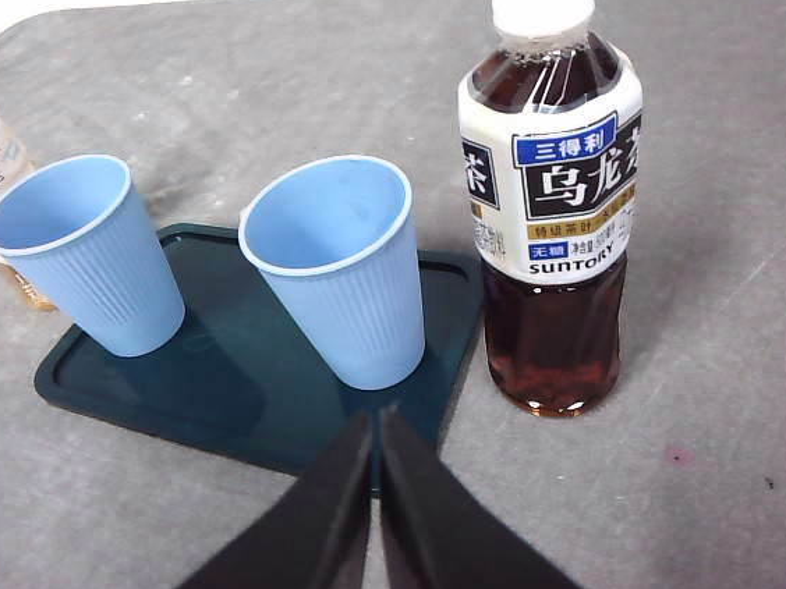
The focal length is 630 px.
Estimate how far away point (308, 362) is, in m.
0.365
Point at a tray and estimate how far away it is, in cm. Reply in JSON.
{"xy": [239, 387], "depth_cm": 36.4}
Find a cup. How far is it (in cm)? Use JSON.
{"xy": [117, 276], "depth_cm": 34.8}
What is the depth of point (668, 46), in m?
0.509
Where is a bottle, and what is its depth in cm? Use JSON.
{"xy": [551, 105], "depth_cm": 19.7}
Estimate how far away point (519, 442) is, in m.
0.309
